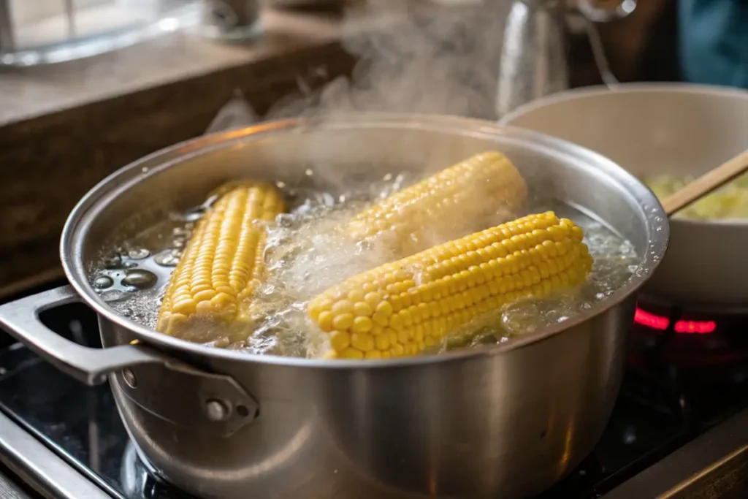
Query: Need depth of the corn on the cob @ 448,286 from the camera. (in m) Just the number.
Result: 0.588
